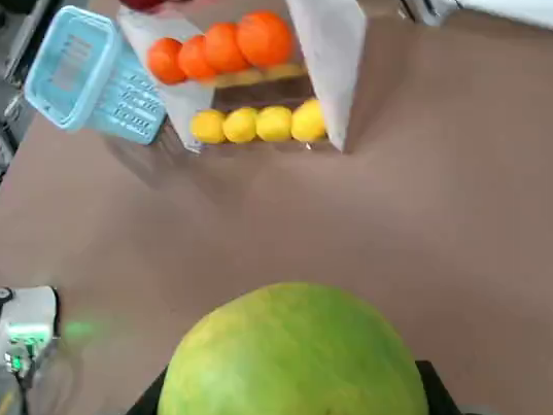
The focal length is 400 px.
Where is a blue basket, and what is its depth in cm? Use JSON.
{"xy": [67, 78], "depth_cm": 80.5}
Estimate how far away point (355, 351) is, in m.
0.106
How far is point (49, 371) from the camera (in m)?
0.877
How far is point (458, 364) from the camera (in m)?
0.467
